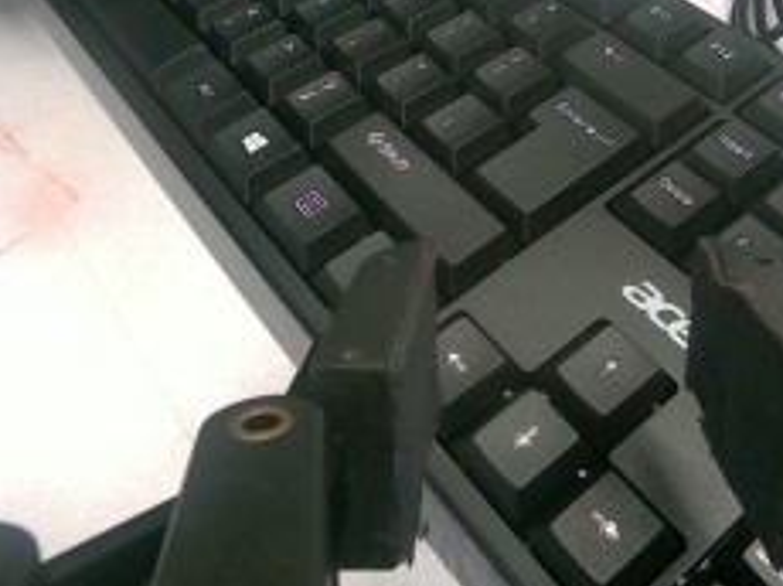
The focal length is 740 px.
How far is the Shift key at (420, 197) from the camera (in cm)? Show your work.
Real size ≈ 1.7 cm
Edges: (385, 230), (445, 175)
Apparent size = √((445 - 385)² + (230 - 175)²) = 81 px
Depth = focal length × real size / apparent size = 740 × 1.7 / 81 = 15.5 cm
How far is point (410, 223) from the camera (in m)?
0.150
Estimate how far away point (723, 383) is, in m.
0.087
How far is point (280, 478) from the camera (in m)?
0.063
